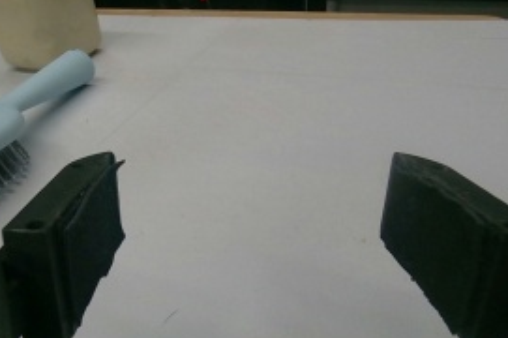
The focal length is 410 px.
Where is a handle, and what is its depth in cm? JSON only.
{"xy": [68, 72], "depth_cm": 32.0}
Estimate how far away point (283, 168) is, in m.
0.233
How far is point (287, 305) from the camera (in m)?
0.161
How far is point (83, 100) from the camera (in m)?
0.329
